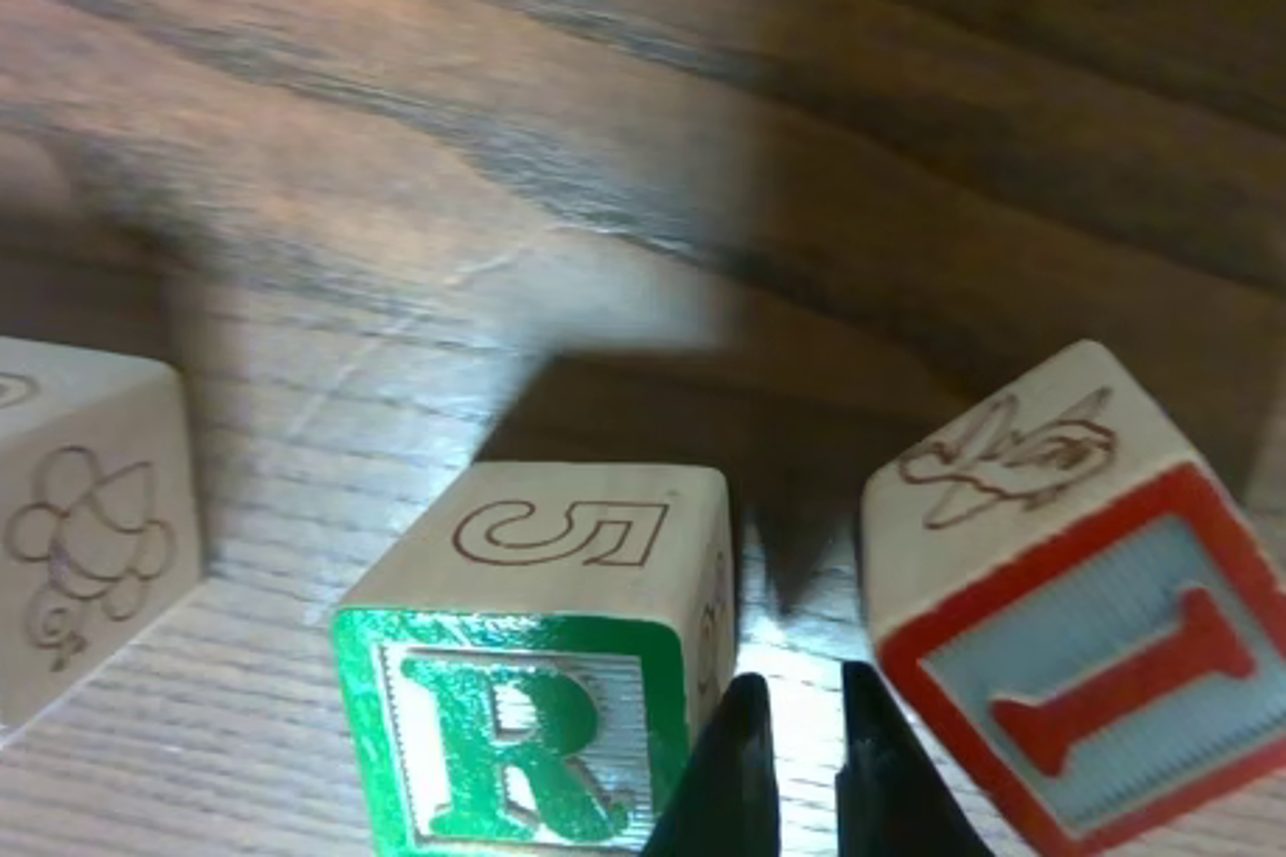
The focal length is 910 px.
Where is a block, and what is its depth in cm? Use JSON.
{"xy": [1102, 653], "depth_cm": 7.0}
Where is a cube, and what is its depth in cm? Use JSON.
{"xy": [43, 499], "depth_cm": 8.4}
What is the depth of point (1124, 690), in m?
0.071
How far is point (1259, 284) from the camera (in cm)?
8.9
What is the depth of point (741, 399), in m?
0.097
